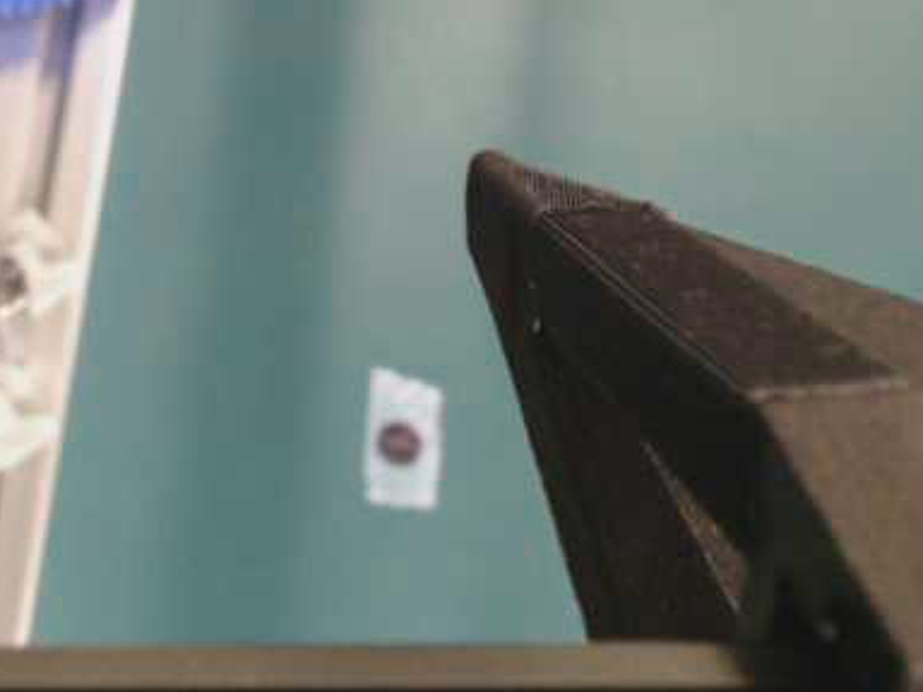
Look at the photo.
Operator: The small white tag at pixel (402,452) — real length (m)?
Robot: 0.029
Operator: What does the small white tag at pixel (402,452) measure across (m)?
Robot: 0.017
